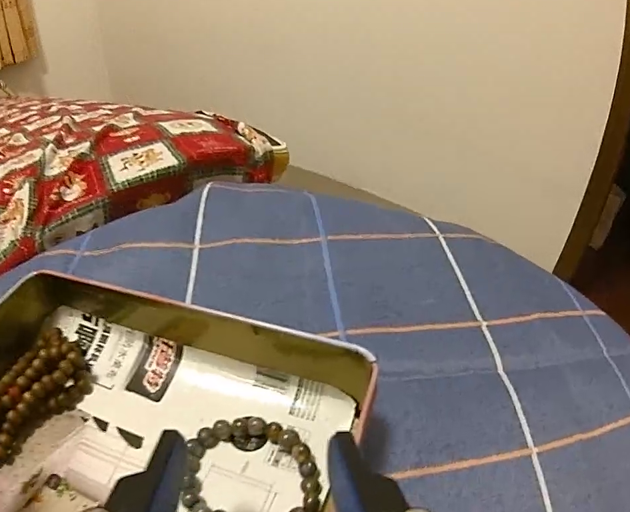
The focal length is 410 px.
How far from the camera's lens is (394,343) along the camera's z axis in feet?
0.74

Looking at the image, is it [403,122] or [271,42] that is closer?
[403,122]

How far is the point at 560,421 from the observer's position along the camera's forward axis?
0.605 ft

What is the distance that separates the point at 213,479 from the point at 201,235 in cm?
18.9

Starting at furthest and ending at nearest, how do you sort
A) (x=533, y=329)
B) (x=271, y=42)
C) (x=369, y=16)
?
(x=271, y=42) > (x=369, y=16) > (x=533, y=329)

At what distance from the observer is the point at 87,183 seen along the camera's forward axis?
15.81 inches

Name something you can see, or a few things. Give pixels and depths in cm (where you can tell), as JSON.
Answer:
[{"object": "blue checked cloth", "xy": [497, 364], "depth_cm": 21.6}, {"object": "grey bead bracelet", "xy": [251, 477]}]

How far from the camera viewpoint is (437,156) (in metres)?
1.26

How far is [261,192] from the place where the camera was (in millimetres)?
356

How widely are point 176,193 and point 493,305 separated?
36.0 centimetres

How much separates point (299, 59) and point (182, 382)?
4.689 feet

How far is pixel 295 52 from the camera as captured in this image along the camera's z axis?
4.500ft

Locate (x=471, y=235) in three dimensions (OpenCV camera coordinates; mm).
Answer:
(130, -22, 323)

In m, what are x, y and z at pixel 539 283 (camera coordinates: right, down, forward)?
(0.172, 0.012, 0.278)

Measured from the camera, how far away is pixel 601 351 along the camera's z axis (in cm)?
22.4

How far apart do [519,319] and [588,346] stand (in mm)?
56

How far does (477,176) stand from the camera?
1.21 m

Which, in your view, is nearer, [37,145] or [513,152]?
[37,145]
